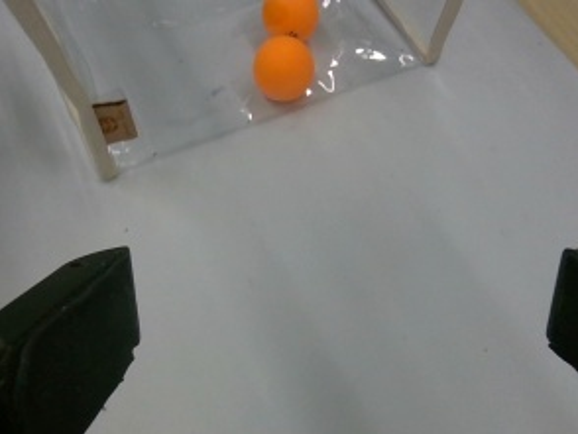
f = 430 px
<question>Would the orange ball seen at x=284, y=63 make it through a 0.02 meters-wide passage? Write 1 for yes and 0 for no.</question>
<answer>0</answer>
